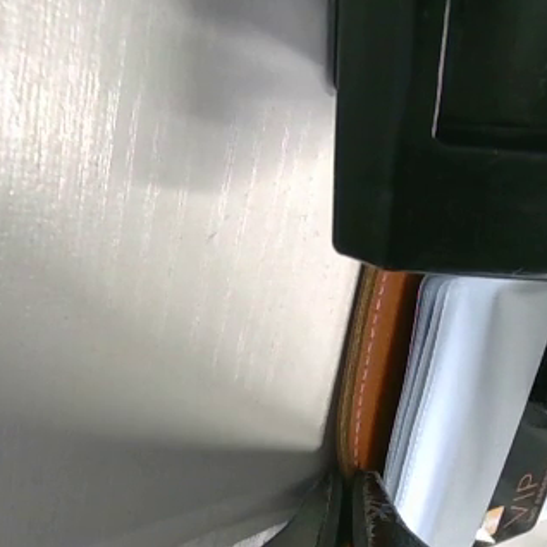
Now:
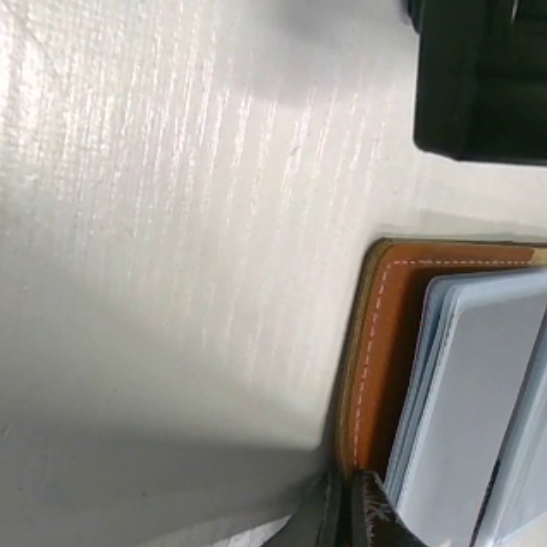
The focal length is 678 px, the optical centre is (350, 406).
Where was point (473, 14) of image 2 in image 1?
[390, 122]
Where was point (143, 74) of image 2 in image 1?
[24, 179]
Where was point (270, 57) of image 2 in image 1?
[177, 145]
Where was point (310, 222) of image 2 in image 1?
[232, 307]
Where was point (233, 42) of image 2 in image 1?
[131, 134]
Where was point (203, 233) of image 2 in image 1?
[107, 333]
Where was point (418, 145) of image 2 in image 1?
[337, 251]
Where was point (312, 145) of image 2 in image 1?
[230, 229]
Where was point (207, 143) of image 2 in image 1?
[106, 242]
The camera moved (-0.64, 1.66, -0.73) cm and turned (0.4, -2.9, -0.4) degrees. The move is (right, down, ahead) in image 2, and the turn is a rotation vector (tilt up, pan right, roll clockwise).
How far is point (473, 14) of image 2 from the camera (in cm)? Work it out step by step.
In image 1: (390, 122)
Lens distortion: small
Corrected for the turn = (390, 122) rotated by (-0.4, 2.9, 0.4) degrees = (426, 127)
Disparity in y = 127 - 14 = 113 px
Pixels from centre = 127 - 406 = -279 px
Depth = (focal length * move down - pixels from centre * move ahead) / disparity = (678 * 1.66 - (-279) * (-0.73)) / 113 = (1125.48 - 203.67) / 113 = 921.81 / 113 = 8.2 cm
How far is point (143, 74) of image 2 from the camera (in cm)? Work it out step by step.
In image 1: (24, 179)
Lens distortion: small
Corrected for the turn = (24, 179) rotated by (-0.4, 2.9, 0.4) degrees = (67, 187)
Disparity in y = 187 - 74 = 113 px
Pixels from centre = 187 - 406 = -219 px
Depth = (focal length * move down - pixels from centre * move ahead) / disparity = (678 * 1.66 - (-219) * (-0.73)) / 113 = (1125.48 - 159.87) / 113 = 965.61 / 113 = 8.5 cm
